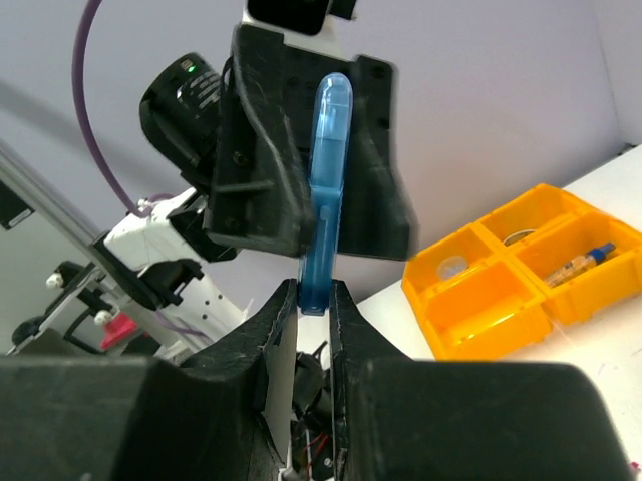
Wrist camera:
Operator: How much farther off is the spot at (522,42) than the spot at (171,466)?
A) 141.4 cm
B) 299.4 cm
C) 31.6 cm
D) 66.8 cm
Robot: D
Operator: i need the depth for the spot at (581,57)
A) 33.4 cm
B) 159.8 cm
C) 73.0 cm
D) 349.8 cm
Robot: C
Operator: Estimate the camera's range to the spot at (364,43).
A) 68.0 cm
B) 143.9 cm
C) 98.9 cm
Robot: A
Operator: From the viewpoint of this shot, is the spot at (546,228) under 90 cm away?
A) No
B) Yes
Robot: B
